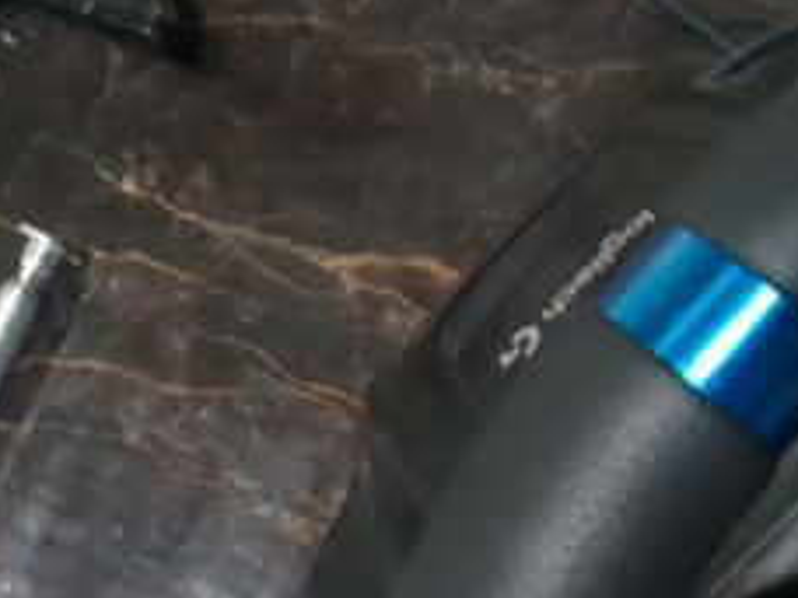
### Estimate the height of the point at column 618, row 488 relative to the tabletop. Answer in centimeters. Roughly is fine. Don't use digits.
Twenty-seven centimetres.

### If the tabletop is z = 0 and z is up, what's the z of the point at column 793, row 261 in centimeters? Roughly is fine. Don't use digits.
Twenty-seven centimetres.

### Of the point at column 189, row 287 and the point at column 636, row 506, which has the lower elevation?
The point at column 189, row 287.

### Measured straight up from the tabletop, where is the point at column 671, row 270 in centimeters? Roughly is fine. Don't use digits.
Twenty-seven centimetres.

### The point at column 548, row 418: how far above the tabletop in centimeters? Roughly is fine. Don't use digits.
Twenty-seven centimetres.

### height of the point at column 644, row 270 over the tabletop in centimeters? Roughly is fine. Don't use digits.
Twenty-seven centimetres.

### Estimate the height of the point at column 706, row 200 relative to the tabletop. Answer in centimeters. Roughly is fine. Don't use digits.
Twenty-seven centimetres.

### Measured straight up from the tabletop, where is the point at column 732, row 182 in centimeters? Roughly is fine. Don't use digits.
Twenty-seven centimetres.

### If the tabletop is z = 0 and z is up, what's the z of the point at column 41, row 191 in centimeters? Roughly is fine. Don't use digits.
Zero centimetres.

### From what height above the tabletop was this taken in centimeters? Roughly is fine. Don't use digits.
Forty-four centimetres.

